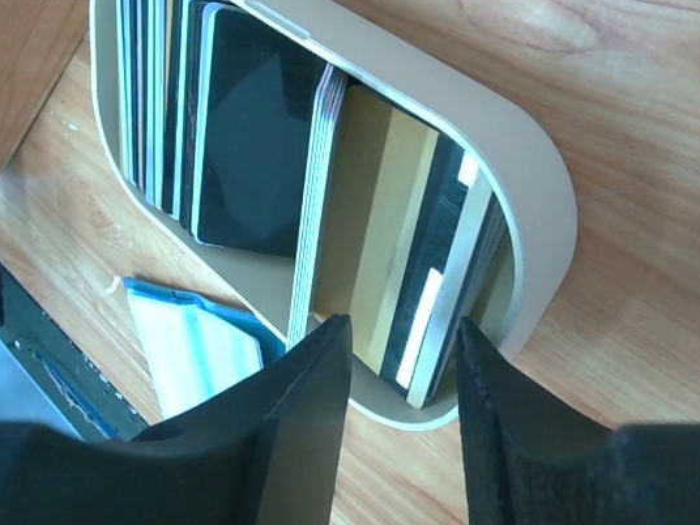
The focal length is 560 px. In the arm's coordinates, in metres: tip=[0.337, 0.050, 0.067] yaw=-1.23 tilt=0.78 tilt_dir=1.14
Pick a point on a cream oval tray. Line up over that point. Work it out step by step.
Cream oval tray: pixel (498, 133)
Where the gripper would land: (422, 313)
Gap right in the picture ≈ 0.018 m
Gap up in the picture ≈ 0.050 m
Picture right, in the arm's axes = (cos(yaw), sin(yaw)) = (cos(-1.23), sin(-1.23)) = (0.334, -0.942)
Picture up, in the arm's axes = (-sin(yaw), cos(yaw)) = (0.942, 0.334)
Move = gap right × picture right + gap up × picture up = 0.018 × (0.334, -0.942) + 0.050 × (0.942, 0.334) = (0.053, 0.000) m
New position = tip + move = (0.337, 0.050) + (0.053, 0.000) = (0.390, 0.050) m
Length of the move = √(0.053² + 0.000²) = 0.053 m
Lined up already (within 0.02 m)? 0.053 ≥ 0.02, so no
